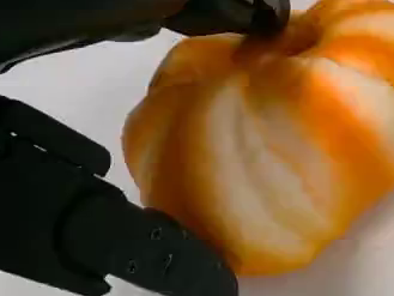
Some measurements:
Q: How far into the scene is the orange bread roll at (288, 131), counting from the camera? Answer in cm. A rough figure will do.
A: 13
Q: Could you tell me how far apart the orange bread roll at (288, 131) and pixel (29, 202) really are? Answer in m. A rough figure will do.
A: 0.07
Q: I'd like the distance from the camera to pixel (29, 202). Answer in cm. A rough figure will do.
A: 9
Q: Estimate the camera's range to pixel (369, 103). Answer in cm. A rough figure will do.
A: 12
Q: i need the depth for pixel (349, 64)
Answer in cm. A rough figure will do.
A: 13
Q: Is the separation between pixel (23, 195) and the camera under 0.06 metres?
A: No.
